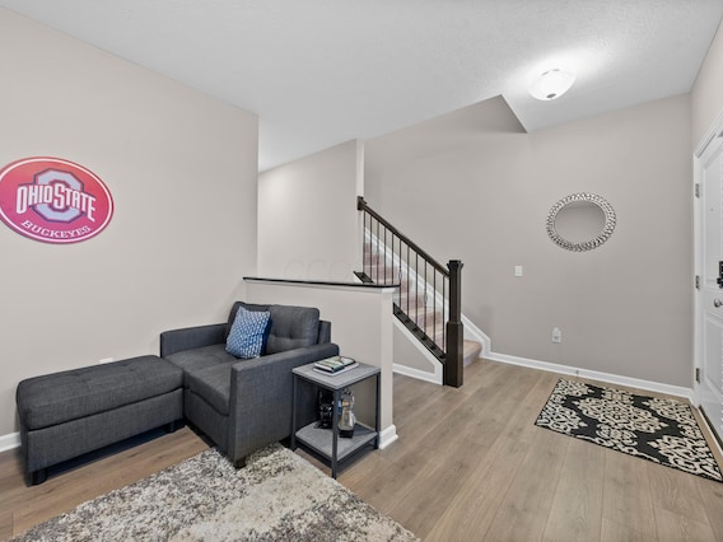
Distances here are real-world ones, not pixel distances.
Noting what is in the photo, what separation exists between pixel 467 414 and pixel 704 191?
8.52 feet

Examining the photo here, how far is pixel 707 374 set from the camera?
248cm

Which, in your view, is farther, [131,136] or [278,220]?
[278,220]

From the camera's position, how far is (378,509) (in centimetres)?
154

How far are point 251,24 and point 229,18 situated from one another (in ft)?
0.44

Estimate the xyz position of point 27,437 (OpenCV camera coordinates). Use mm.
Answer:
(-1719, 854, 1672)

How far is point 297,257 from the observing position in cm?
480

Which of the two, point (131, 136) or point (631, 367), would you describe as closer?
point (131, 136)

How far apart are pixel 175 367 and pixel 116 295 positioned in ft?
2.51

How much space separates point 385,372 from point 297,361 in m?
0.58

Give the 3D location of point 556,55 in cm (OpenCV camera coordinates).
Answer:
(146, -161, 238)

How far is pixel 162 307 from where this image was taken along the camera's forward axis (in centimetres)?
275

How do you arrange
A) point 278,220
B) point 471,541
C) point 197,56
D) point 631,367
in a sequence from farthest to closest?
point 278,220
point 631,367
point 197,56
point 471,541

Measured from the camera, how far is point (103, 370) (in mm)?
2162

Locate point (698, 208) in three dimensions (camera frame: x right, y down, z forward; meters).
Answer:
(2.80, -0.52, 2.66)

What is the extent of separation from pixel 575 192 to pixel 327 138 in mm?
2902

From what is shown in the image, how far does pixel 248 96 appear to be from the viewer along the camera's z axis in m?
3.06

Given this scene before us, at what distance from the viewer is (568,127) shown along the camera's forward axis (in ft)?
11.3

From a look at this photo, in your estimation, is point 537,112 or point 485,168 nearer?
point 537,112

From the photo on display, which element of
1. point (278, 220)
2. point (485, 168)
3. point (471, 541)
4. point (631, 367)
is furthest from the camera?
point (278, 220)

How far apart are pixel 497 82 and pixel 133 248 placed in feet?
10.9

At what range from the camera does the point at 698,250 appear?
8.69 feet

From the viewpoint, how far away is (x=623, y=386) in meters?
3.13
